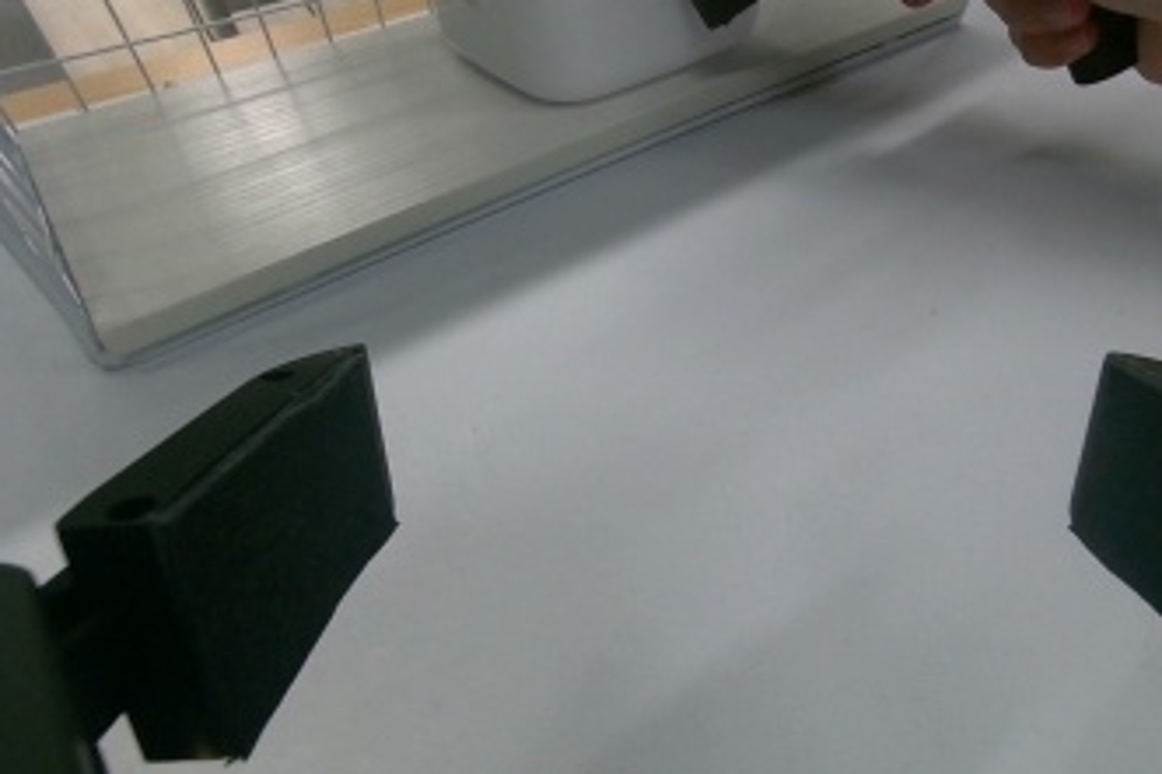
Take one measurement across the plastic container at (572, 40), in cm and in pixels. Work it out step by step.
Physical size ≈ 12.1 cm
Opposite edges: (449, 40), (740, 40)
Apparent size = 740 − 449 = 291 px
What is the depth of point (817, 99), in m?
0.33
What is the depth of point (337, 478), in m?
0.08
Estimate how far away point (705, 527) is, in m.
0.18
